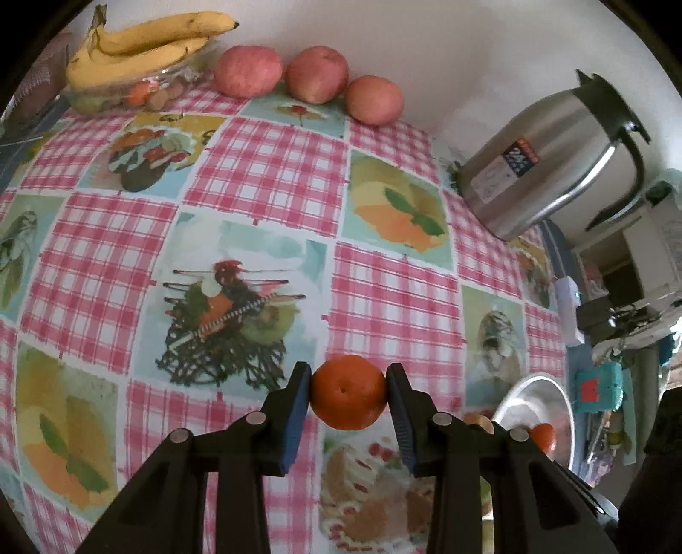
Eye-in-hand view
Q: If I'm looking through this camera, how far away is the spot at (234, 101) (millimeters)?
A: 207
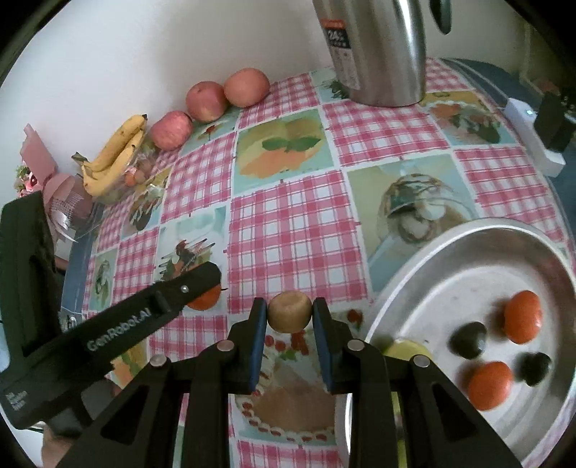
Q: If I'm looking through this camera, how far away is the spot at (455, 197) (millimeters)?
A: 150
